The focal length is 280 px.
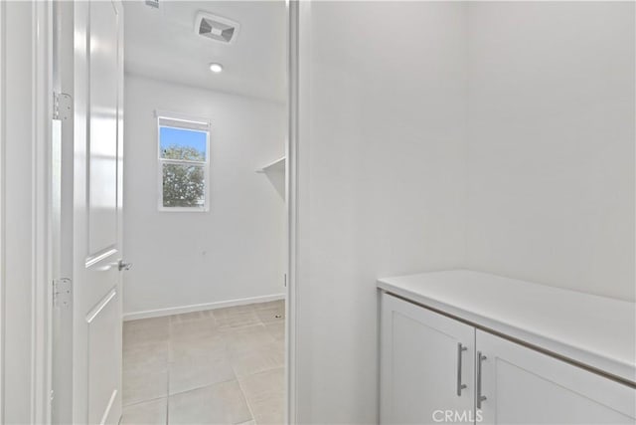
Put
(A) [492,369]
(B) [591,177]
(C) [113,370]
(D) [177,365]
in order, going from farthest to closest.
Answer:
(D) [177,365] > (C) [113,370] > (B) [591,177] > (A) [492,369]

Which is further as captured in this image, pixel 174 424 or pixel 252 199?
pixel 252 199

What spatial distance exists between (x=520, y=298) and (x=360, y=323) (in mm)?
662

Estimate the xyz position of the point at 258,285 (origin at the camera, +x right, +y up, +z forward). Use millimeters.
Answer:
(-796, -976, 3801)

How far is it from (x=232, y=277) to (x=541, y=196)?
10.8ft

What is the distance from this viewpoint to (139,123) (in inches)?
125

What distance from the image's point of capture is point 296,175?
1194 mm

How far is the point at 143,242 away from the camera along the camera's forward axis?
3.19m

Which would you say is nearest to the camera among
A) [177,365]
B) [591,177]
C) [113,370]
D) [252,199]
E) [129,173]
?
[591,177]

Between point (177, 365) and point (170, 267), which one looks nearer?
point (177, 365)

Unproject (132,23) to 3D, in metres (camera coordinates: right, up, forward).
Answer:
(-1.49, 1.52, 2.27)

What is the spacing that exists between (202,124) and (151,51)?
3.07ft

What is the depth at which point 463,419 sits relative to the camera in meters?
0.97

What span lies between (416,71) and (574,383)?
1400 mm

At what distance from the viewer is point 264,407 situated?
175 cm

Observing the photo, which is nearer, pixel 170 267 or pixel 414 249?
pixel 414 249

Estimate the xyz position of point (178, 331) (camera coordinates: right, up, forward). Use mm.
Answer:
(-1399, -1195, 2830)

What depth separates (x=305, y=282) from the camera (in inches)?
47.6

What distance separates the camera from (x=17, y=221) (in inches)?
32.5

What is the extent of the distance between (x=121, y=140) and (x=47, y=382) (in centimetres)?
118

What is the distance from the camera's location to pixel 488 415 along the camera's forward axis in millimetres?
900

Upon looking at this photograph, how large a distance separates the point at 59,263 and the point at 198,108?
2963mm

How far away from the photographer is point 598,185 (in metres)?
1.15
